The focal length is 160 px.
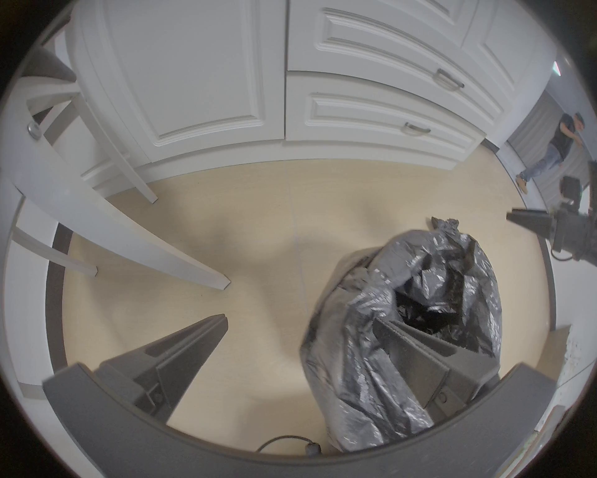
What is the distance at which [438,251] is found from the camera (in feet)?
0.407

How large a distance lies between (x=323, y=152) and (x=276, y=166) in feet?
0.497

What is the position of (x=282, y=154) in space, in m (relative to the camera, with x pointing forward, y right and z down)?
(0.449, -0.047, -0.255)

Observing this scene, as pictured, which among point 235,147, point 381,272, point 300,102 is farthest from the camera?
point 235,147

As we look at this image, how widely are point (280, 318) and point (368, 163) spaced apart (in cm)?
54.4

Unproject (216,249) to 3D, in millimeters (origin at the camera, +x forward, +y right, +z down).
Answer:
(358, -193, 23)

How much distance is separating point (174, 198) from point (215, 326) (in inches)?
19.24

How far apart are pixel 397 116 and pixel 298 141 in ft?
0.957

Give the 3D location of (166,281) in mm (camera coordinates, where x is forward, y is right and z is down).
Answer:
(316, -319, 101)

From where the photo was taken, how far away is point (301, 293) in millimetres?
335

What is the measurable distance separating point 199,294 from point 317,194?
38.7cm

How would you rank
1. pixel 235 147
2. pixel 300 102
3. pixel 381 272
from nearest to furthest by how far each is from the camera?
pixel 381 272 < pixel 300 102 < pixel 235 147

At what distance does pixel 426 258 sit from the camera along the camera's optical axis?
12.1 cm

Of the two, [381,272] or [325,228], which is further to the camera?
[325,228]

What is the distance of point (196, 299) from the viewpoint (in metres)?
0.310

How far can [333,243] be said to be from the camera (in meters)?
0.383

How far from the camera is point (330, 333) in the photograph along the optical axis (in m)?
0.094

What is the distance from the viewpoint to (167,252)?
13.9 cm

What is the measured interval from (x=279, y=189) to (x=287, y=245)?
0.166 metres

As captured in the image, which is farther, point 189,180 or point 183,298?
point 189,180

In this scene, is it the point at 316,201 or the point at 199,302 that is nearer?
the point at 199,302

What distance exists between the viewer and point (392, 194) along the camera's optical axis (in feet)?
1.502

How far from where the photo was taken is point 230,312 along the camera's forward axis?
30.8 cm
